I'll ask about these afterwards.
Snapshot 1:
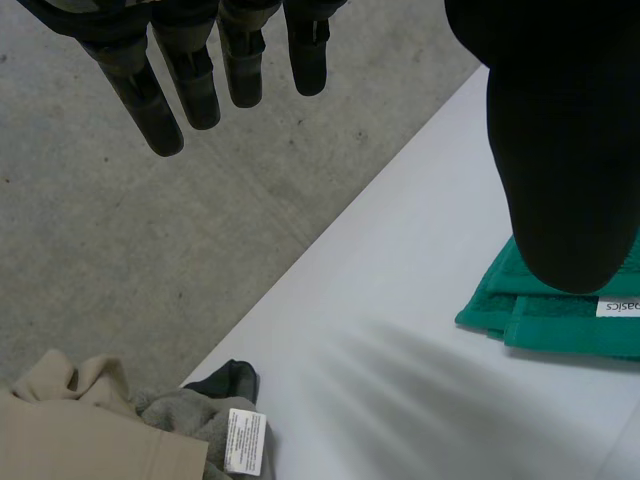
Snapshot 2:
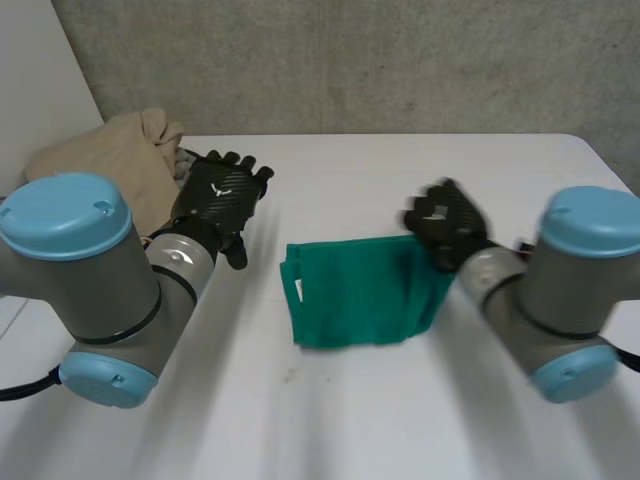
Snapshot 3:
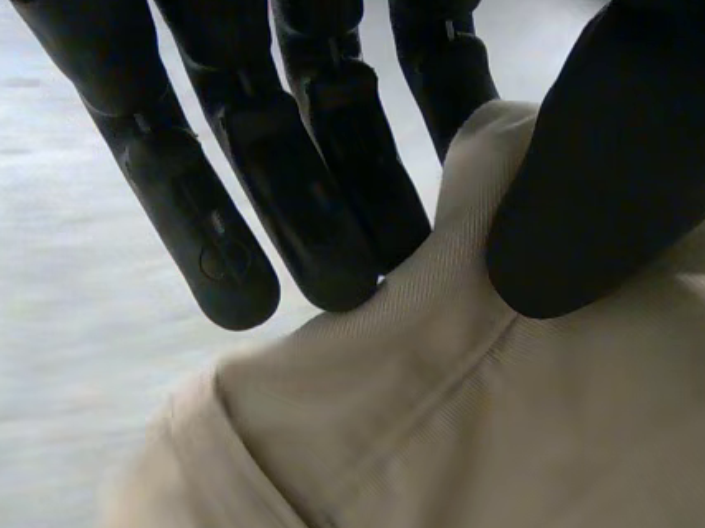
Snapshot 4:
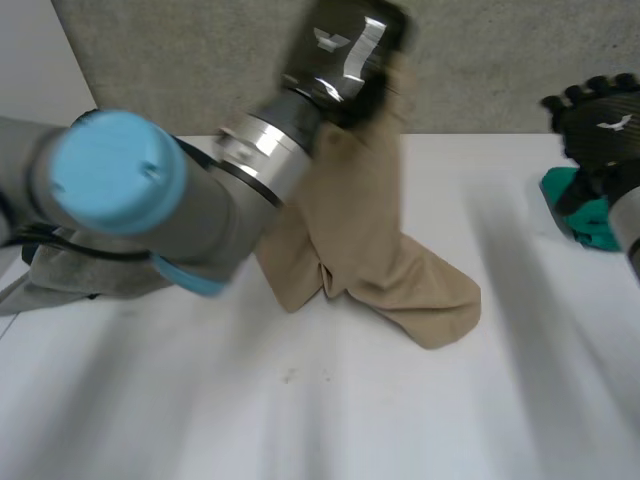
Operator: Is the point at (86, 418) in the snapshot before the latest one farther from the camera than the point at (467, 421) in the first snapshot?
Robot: Yes
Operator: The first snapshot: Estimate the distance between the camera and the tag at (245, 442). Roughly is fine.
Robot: 29 cm
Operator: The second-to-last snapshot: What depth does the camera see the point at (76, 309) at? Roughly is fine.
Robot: 68 cm
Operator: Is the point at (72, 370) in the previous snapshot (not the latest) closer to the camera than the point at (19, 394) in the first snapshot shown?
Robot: No
